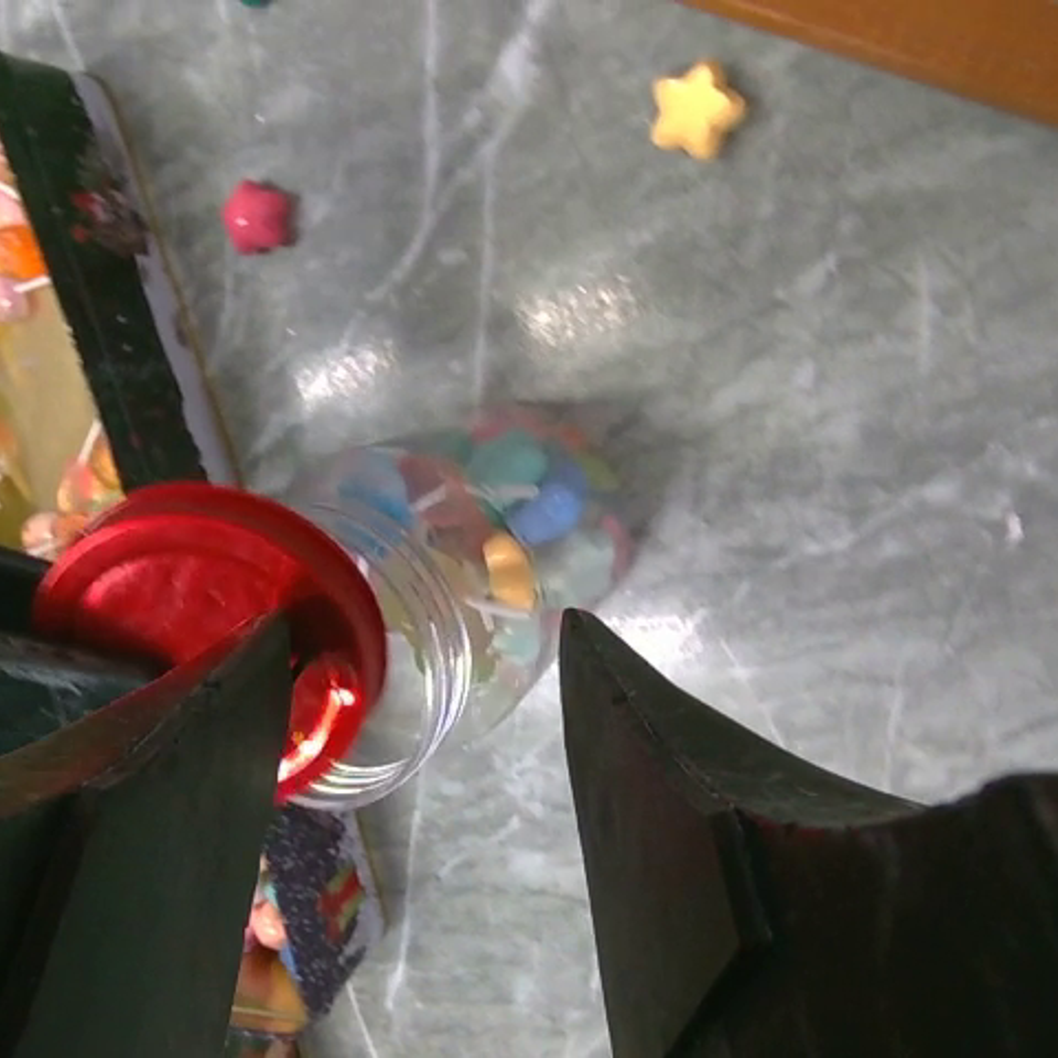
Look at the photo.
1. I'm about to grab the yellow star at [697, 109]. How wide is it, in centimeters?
2.2 cm
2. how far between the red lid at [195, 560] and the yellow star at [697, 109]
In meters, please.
0.170 m
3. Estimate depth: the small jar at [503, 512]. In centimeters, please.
20.0 cm
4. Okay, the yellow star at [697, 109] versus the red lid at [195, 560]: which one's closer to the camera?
the red lid
